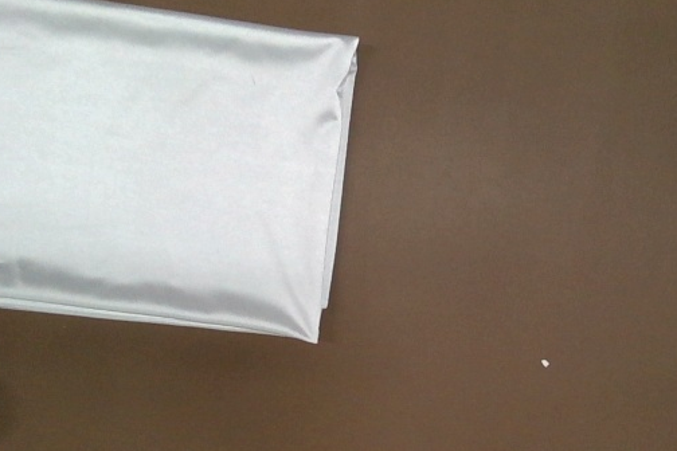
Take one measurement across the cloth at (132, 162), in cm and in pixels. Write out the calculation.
Real size ≈ 35.1 cm
Edge pixels: (116, 319), (149, 9)
Size in the image = √((149 − 116)² + (319 − 9)²) = 312 px
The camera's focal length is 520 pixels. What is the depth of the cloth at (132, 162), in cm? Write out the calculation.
Depth = focal length × real size / size in the image = 520 × 35.1 / 312 = 58.5 cm
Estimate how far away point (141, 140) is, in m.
0.589
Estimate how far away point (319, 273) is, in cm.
60.8
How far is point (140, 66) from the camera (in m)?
0.580
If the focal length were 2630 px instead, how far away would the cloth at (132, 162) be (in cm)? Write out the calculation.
Depth = focal length × real size / size in the image = 2630 × 35.1 / 312 = 295.9 cm
